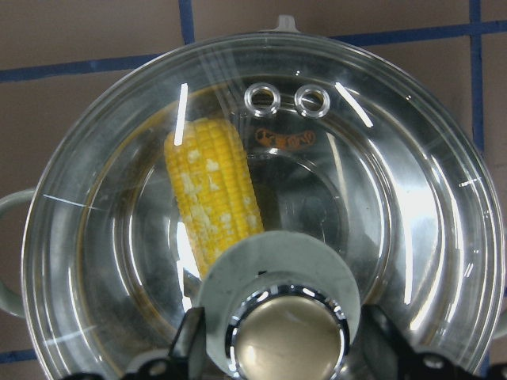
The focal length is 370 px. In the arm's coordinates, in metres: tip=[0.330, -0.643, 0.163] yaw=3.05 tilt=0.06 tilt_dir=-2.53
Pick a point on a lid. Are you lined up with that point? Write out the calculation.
Lid: pixel (291, 132)
Spot straight below the gripper: (283, 325)
Gap right in the image ≈ 0.018 m
Gap up in the image ≈ 0.092 m
Image right, in the arm's axes = (cos(yaw), sin(yaw)) = (cos(3.05), sin(3.05)) = (-0.996, 0.091)
Image up, in the arm's axes = (-sin(yaw), cos(yaw)) = (-0.091, -0.996)
Move = gap right × image right + gap up × image up = 0.018 × (-0.996, 0.091) + 0.092 × (-0.091, -0.996) = (-0.026, -0.090) m
New position = tip + move = (0.330, -0.643) + (-0.026, -0.090) = (0.304, -0.733) m
Distance to move = √((-0.026)² + (-0.090)²) = 0.094 m
Lined up (within 0.02 m)? 0.094 ≥ 0.02, so no
